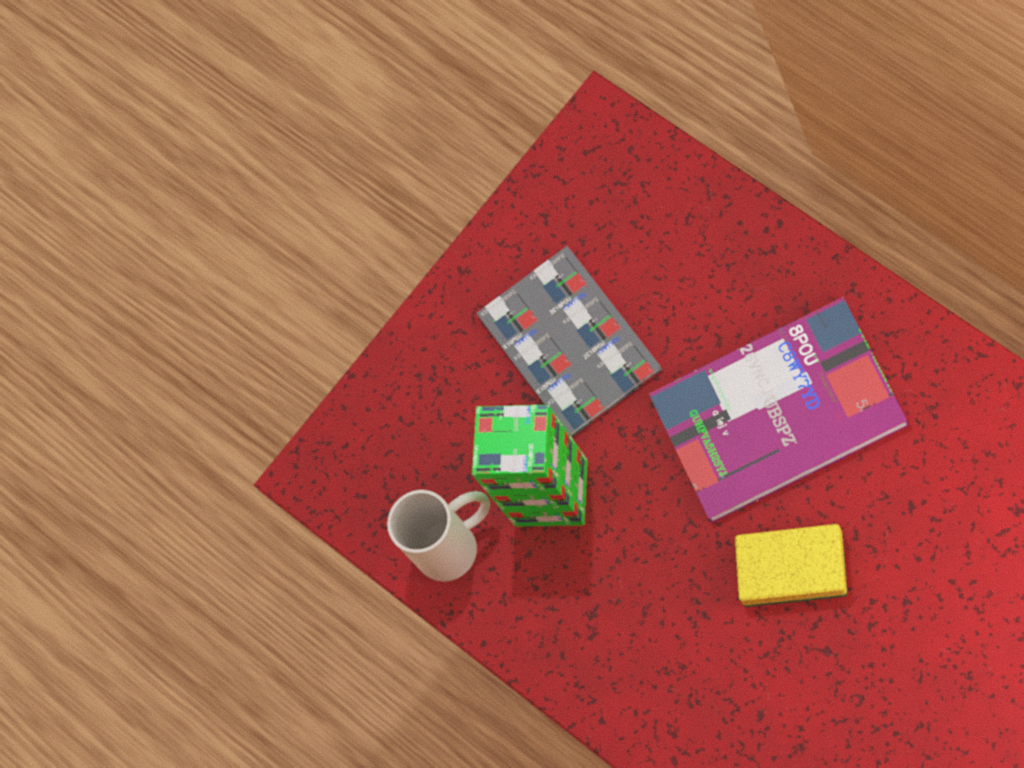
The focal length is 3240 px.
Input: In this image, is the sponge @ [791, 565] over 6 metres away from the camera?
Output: no
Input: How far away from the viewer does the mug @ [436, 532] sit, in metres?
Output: approx. 3.40 metres
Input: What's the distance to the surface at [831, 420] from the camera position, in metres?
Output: approx. 3.32 metres
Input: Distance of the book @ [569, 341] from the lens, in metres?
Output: approx. 3.43 metres
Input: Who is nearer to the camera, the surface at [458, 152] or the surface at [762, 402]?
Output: the surface at [762, 402]
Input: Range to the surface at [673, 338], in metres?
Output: approx. 3.41 metres
